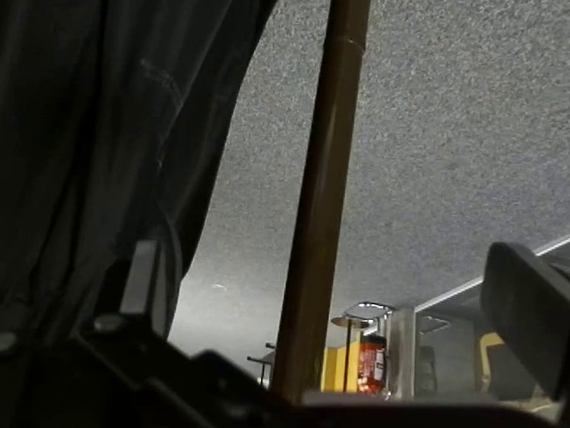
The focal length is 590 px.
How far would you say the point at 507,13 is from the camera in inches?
75.29

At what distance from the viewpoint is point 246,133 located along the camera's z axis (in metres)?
2.724

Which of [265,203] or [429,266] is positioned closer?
[265,203]

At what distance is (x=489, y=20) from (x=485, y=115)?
54.2 centimetres

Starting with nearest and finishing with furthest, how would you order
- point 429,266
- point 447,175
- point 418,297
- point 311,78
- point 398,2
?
point 398,2 < point 311,78 < point 447,175 < point 429,266 < point 418,297

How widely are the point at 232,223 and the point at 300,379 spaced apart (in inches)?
129.34

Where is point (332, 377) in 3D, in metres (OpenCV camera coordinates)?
(0.470, 1.690, 6.266)

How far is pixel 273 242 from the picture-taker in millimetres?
3965

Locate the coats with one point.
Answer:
(72, 97)

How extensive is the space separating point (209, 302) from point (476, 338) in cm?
242.6

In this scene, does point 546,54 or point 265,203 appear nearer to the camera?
point 546,54

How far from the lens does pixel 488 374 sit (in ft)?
13.093

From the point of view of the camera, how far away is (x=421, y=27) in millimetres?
1998

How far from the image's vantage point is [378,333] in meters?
5.255

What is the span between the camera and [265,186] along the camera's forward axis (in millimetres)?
3214

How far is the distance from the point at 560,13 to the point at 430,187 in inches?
48.37

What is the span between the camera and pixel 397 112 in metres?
2.458

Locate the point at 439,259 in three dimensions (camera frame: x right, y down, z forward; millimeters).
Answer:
(953, 278, 3848)
